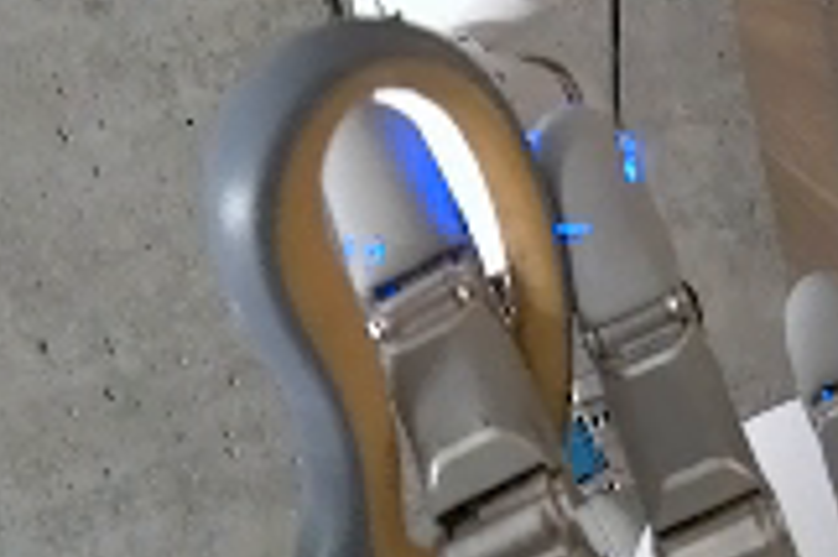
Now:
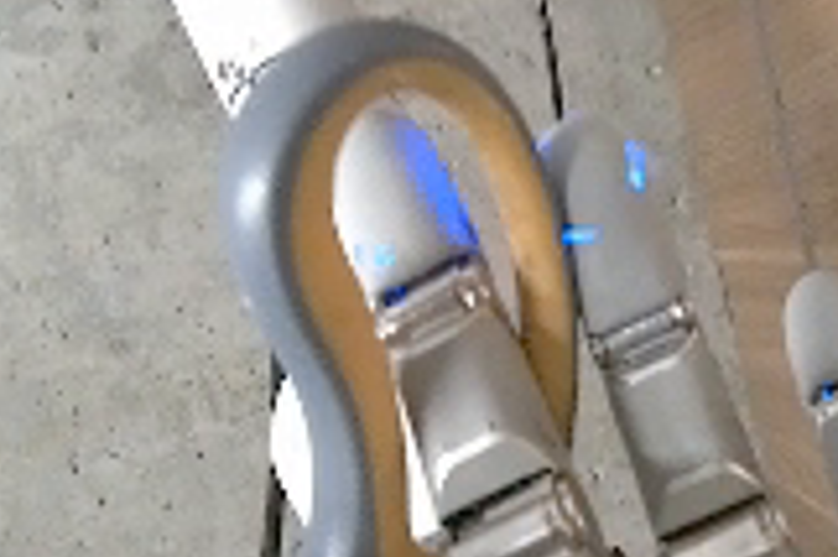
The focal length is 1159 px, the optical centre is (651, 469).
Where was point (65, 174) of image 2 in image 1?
out of view
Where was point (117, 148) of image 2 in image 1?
out of view
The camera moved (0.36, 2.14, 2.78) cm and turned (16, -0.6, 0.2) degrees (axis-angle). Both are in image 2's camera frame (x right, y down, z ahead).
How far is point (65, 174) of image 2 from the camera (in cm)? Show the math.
Same point in image 1: out of view, so can't triangulate
Depth ≈ 81.4 cm
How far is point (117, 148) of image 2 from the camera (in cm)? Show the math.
Same point in image 1: out of view, so can't triangulate
Depth ≈ 81.8 cm
